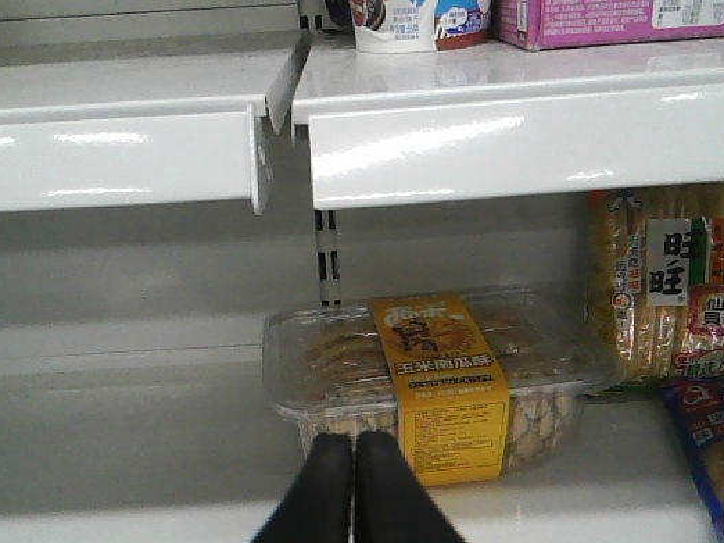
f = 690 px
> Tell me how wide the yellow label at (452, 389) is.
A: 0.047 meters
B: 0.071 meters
B: 0.071 meters
